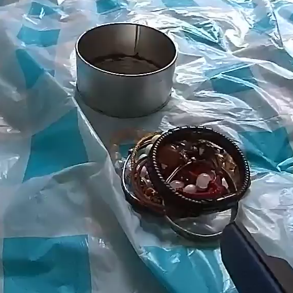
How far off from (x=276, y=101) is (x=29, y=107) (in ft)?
0.841

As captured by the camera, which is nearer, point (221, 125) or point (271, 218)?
point (271, 218)

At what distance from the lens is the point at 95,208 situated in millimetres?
209

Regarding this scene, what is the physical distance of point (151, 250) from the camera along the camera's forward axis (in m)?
0.187

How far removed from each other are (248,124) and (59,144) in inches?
7.04

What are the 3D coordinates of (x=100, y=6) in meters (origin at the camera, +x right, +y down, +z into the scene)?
(-0.068, -0.227, 0.473)

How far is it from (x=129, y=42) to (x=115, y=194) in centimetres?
19.4

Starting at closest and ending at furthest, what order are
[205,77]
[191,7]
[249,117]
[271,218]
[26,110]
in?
[271,218] < [26,110] < [249,117] < [205,77] < [191,7]

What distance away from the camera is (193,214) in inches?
8.11

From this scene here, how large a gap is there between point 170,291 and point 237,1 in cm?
50.1

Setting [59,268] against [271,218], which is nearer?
[59,268]

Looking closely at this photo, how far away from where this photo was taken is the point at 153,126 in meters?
0.294

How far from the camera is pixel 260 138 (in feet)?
0.956

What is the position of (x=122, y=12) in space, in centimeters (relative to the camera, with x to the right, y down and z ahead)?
(-3.1, -20.0, 44.5)

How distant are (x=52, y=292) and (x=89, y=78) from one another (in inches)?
7.28

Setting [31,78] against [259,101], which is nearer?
[31,78]

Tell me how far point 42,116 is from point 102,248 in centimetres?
13.6

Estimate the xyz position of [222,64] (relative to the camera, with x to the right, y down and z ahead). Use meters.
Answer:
(0.094, -0.098, 0.370)

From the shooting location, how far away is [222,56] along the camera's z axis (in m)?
0.384

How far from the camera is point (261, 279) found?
86 millimetres

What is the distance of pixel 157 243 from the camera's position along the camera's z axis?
194 millimetres

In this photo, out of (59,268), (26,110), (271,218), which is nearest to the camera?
(59,268)

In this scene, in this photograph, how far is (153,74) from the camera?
10.64 inches
